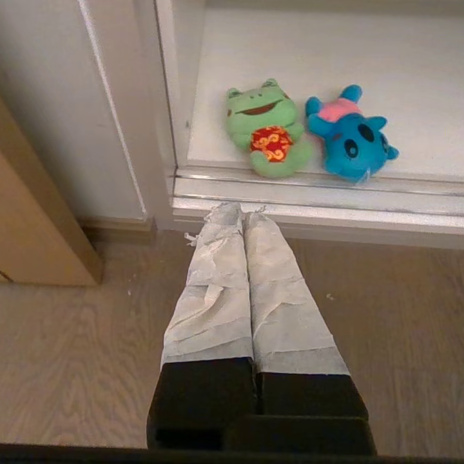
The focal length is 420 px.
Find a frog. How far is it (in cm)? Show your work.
Position in the image: (265, 131)
Edge pixels: (250, 89), (284, 176)
Span in the image = √((284 − 250)² + (176 − 89)²) = 93 px
Physical span ≈ 17.0 cm
Depth = focal length × physical span / span in the image = 420 × 17.0 / 93 = 76.8 cm
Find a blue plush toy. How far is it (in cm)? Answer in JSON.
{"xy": [357, 149], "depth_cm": 68.3}
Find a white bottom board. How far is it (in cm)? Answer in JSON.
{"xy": [457, 66], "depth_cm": 86.6}
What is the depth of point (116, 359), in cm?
70.7
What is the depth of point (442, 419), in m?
0.653
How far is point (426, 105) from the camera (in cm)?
82.4
